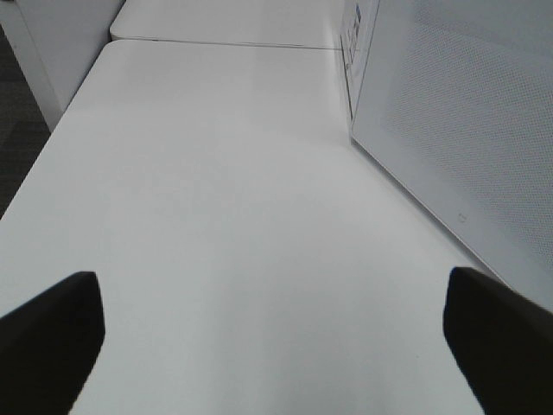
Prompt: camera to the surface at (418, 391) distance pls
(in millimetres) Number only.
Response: 339

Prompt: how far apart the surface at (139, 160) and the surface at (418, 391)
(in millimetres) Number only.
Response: 382

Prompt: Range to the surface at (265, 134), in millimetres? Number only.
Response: 554

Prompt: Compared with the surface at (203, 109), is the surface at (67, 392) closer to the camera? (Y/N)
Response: Y

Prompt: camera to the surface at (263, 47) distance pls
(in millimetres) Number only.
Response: 701

